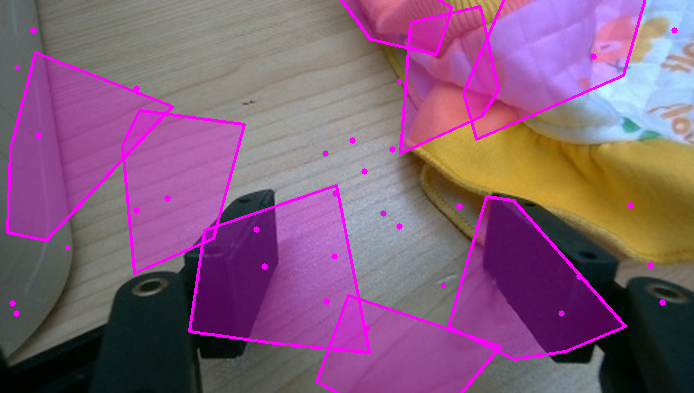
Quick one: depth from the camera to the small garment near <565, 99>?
About 9.8 centimeters

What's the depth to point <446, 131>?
About 10.9 centimeters

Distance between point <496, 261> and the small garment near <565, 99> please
About 5.0 centimeters

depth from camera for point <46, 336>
About 9.5 centimeters

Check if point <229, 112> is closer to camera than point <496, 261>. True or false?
False

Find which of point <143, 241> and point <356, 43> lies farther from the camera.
Point <356, 43>

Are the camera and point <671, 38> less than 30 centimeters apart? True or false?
True

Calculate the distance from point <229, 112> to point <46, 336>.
About 8.8 centimeters

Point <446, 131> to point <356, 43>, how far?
About 7.2 centimeters

